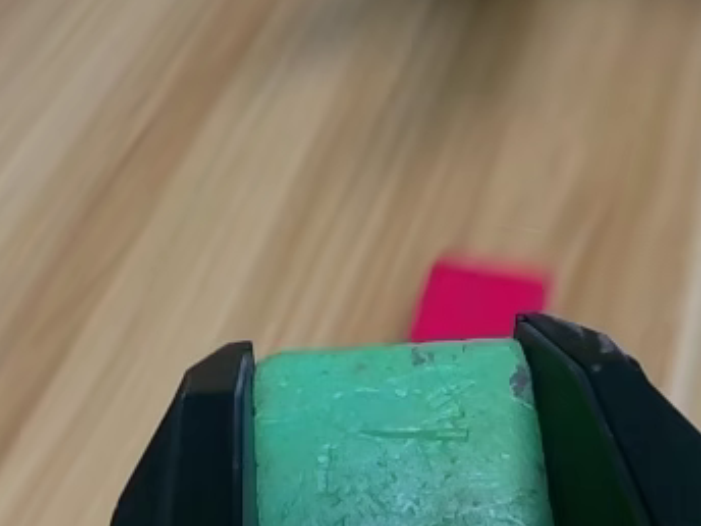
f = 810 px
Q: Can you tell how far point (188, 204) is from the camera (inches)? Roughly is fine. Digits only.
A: 13
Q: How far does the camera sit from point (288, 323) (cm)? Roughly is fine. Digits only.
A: 31
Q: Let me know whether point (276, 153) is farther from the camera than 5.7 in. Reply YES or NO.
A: YES
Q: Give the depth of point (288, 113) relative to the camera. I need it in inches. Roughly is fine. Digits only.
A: 15
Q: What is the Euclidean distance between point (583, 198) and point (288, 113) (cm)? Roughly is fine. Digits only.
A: 13
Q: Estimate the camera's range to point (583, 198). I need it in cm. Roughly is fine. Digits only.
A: 33
